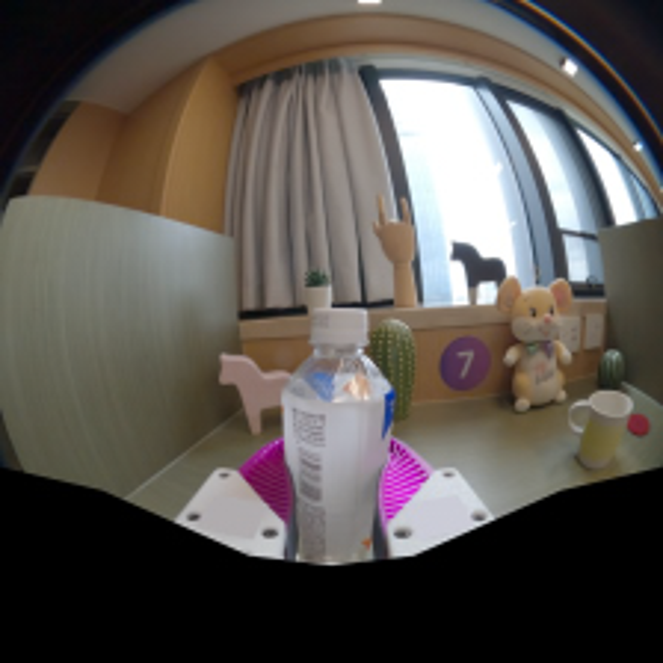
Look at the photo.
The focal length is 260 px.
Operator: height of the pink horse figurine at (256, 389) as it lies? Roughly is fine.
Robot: 15 cm.
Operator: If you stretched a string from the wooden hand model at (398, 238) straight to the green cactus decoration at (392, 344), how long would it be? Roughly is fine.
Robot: 28 cm.
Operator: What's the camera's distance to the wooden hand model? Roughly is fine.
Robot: 57 cm.
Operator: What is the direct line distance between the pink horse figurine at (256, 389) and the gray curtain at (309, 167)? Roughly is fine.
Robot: 76 cm.
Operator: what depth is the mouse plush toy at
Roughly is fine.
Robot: 36 cm.
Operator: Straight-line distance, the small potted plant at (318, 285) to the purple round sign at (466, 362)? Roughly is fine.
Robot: 35 cm.
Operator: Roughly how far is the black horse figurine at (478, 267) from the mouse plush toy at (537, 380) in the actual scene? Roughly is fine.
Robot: 29 cm.
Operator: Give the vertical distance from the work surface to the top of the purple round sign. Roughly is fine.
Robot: 12 cm.
